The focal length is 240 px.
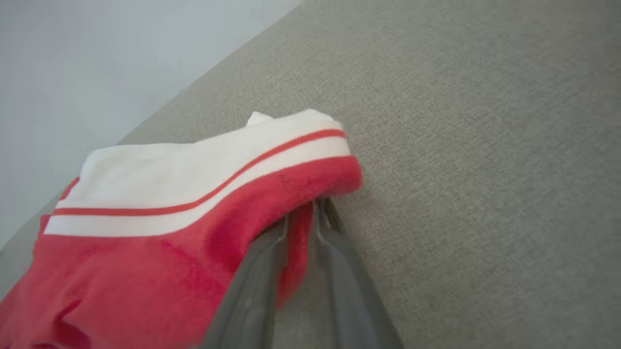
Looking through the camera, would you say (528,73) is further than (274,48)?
No

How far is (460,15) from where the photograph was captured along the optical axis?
0.156m

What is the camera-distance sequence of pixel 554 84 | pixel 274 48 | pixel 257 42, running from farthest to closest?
1. pixel 257 42
2. pixel 274 48
3. pixel 554 84

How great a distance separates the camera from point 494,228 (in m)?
0.087

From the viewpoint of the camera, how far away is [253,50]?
287 mm

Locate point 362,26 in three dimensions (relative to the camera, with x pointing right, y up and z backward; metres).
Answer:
(0.045, 0.124, -0.199)

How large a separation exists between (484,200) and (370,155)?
54 mm

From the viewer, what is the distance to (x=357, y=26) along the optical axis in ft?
0.663

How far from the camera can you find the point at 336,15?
0.234 metres

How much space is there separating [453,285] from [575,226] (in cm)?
4.5

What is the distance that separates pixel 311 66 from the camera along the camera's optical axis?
19.8cm

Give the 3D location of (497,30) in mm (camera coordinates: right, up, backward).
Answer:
(111, 84, -135)

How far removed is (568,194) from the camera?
0.081 meters

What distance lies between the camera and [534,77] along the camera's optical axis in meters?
0.109

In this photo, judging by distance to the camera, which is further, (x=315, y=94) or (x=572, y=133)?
(x=315, y=94)

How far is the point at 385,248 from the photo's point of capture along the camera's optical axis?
0.331ft

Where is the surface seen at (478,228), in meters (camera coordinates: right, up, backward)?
(0.065, -0.021, -0.089)

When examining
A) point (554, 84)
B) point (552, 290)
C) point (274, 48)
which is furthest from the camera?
point (274, 48)

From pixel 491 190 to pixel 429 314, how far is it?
0.054 m

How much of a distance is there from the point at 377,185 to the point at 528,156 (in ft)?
0.201

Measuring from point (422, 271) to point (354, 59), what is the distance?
0.490 feet

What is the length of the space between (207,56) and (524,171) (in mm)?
540

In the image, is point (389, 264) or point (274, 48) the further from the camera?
point (274, 48)
